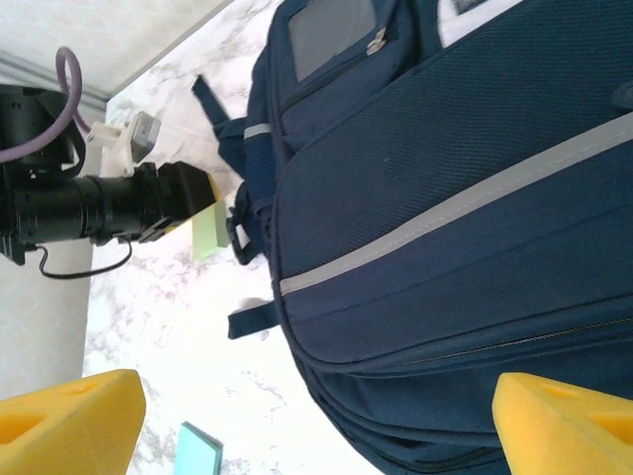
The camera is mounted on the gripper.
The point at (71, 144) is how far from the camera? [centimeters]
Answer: 28.3 cm
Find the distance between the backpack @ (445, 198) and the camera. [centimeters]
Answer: 17.5 cm
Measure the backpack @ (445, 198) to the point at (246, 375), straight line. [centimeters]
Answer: 30.9 cm
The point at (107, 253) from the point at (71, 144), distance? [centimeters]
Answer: 42.3 cm
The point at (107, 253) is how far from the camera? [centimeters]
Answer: 65.4 cm
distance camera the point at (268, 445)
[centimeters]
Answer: 37.1 cm
